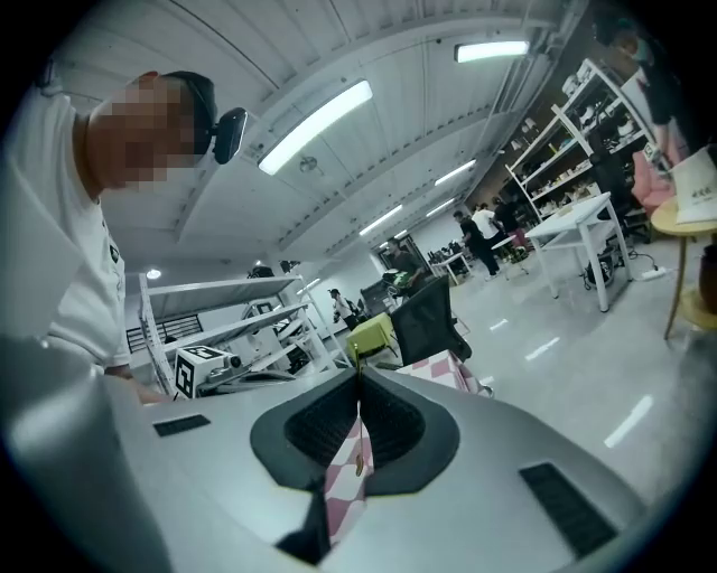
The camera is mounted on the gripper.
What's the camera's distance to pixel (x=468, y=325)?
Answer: Approximately 2165 mm
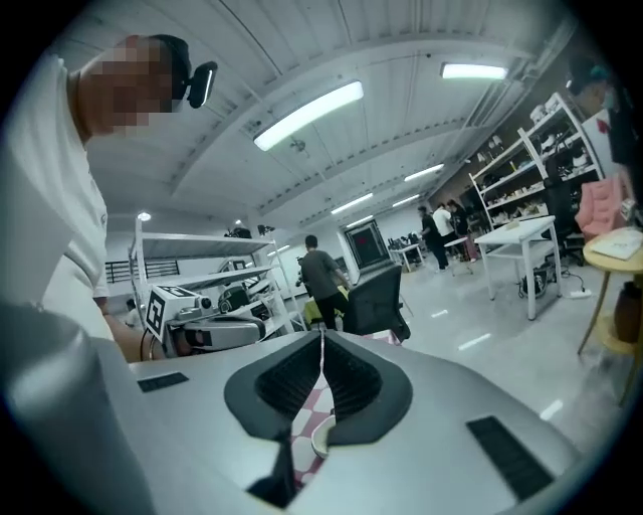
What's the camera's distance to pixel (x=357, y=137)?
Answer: Approximately 2115 mm
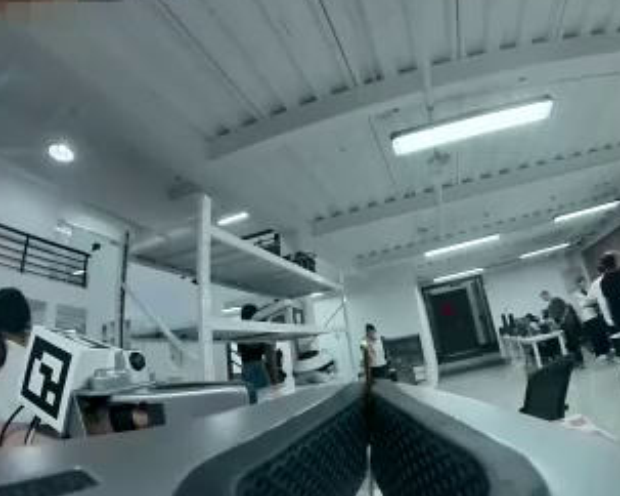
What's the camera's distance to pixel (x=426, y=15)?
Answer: Approximately 1439 mm
